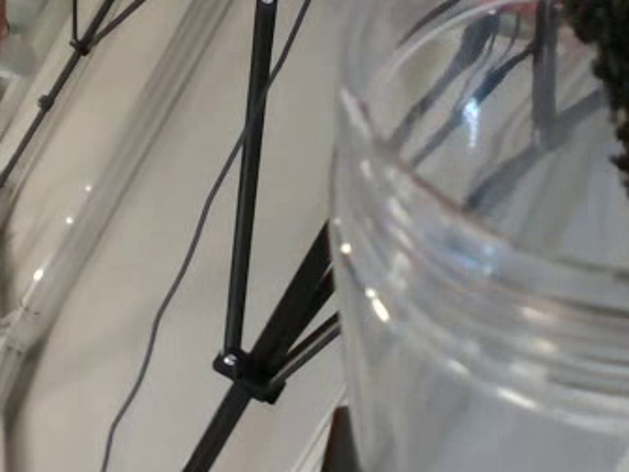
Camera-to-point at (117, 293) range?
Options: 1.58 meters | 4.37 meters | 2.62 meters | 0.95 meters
2.62 meters
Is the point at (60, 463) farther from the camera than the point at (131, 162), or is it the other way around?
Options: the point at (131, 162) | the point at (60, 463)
the point at (131, 162)
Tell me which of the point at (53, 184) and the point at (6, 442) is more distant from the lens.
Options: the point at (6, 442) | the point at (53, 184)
the point at (53, 184)
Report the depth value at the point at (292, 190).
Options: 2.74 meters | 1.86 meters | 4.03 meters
1.86 meters
